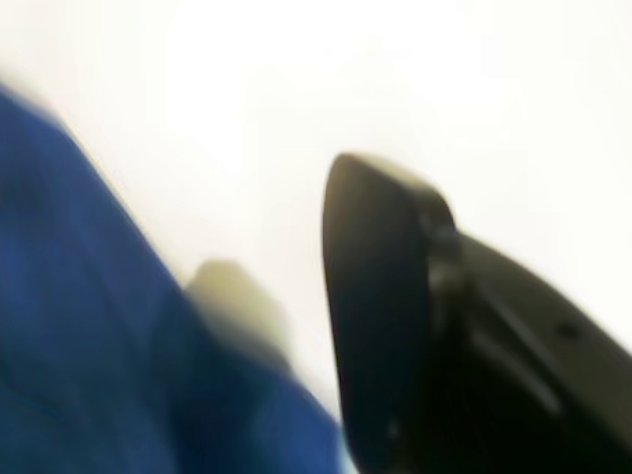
For the spot at column 410, row 391 versus the spot at column 394, row 115, the deeper object is the spot at column 394, row 115.
Taking depth into account, the spot at column 535, row 460 and the spot at column 580, row 266 are 11.3 cm apart.
The depth of the spot at column 580, row 266 is 18.1 cm.
In this image, the depth of the spot at column 535, row 460 is roughly 7.5 cm.
From the spot at column 410, row 391 to the spot at column 618, row 230 it is 10.7 cm.
